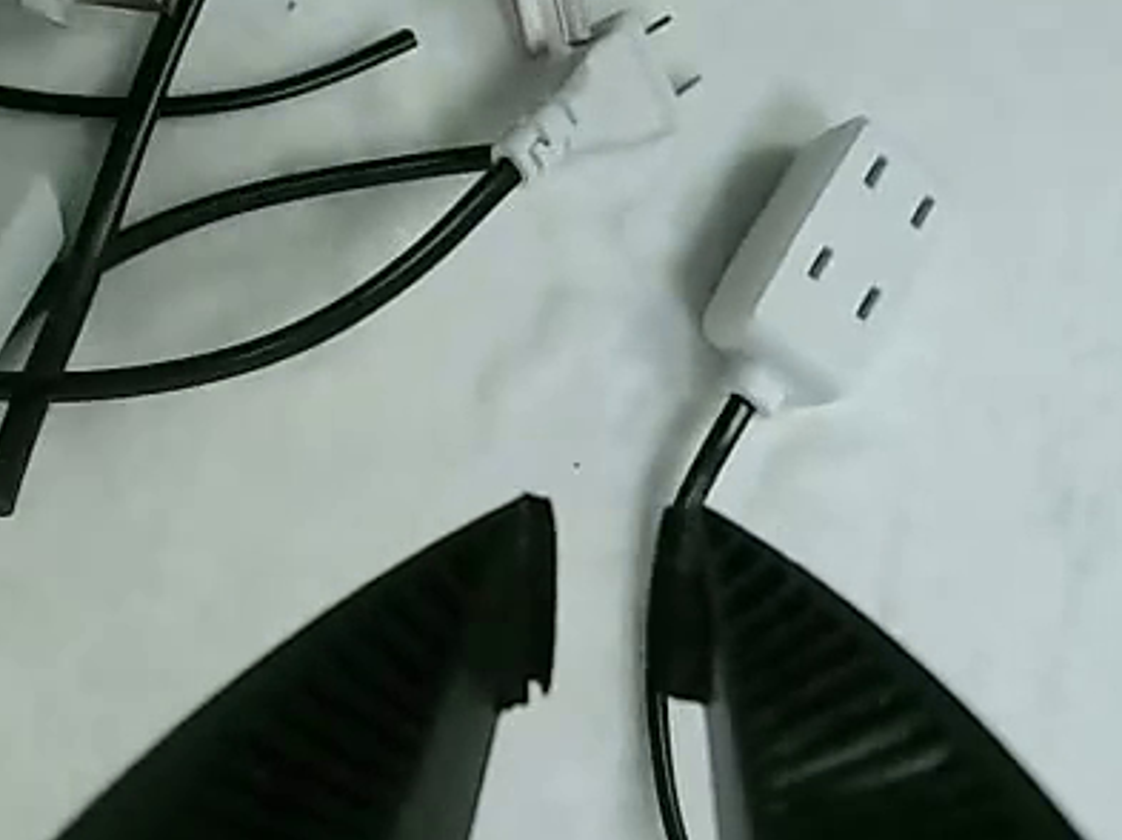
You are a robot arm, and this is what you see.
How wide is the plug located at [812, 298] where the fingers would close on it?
approx. 3.3 centimetres
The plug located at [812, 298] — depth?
approx. 23.1 centimetres
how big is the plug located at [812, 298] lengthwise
approx. 5.6 centimetres
